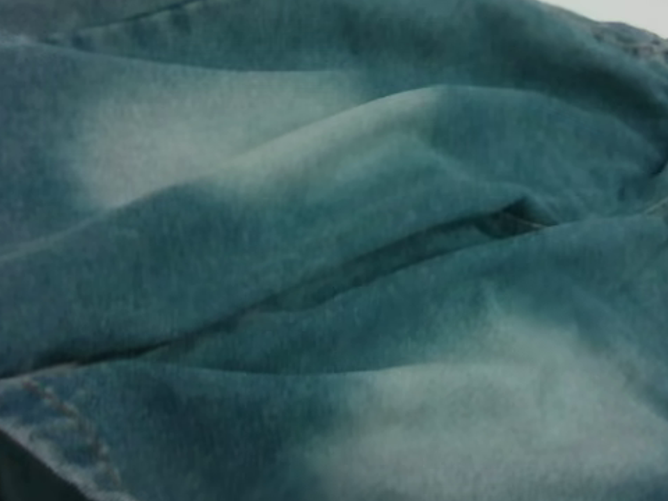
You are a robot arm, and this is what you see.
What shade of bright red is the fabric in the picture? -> It's not red; it's faded blue-green.
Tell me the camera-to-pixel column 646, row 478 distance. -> Roughly 0.299 metres
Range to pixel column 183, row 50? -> Roughly 0.377 metres
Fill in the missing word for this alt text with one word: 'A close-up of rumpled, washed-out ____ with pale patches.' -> Denim
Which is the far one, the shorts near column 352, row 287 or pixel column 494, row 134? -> Pixel column 494, row 134
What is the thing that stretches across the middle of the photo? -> It is a creased piece of faded denim clothing.
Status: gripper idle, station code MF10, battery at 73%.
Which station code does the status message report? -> MF10
